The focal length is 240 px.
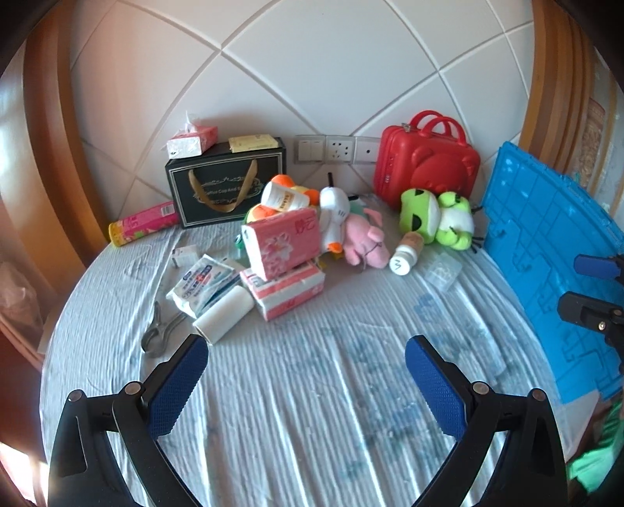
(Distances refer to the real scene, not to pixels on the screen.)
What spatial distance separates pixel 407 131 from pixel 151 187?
0.72 m

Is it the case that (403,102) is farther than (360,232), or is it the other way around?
(403,102)

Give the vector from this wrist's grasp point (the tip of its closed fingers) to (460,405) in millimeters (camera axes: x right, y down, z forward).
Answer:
(51, 12, -72)

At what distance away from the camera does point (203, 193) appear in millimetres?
496

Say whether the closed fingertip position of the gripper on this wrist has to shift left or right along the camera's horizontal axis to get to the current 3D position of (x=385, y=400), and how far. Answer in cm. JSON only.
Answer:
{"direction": "right", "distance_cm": 11.1}

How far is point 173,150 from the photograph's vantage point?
42.2 centimetres

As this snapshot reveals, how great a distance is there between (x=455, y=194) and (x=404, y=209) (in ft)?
0.46

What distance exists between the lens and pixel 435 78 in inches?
18.46

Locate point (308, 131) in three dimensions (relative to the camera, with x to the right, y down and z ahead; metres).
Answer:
(0.000, -0.360, 0.570)

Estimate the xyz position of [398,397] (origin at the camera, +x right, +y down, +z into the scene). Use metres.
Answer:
(0.133, 0.192, 0.299)

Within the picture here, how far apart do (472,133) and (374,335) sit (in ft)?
2.56

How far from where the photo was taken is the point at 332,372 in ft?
1.08

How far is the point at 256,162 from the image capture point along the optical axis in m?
0.48

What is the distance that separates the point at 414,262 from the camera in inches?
18.08

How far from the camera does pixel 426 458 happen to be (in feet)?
0.74

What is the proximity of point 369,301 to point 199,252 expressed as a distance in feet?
1.19

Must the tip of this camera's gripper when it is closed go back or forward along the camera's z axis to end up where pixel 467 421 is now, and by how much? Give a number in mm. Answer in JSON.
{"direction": "back", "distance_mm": 77}

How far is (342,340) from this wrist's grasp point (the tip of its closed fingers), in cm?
25.7

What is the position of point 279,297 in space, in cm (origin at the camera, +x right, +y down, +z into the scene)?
(-4.5, 4.8, 37.0)

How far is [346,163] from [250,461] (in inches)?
28.15

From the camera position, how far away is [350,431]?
0.872ft

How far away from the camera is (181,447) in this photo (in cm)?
22.6

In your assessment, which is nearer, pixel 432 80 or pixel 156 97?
pixel 156 97

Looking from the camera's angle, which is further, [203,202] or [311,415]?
[203,202]

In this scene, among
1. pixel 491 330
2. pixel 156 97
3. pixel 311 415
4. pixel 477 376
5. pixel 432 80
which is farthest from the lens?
pixel 432 80

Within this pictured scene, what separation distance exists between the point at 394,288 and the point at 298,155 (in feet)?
1.40

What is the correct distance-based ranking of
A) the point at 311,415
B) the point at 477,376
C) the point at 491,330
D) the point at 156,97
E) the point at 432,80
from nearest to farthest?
1. the point at 311,415
2. the point at 477,376
3. the point at 491,330
4. the point at 156,97
5. the point at 432,80
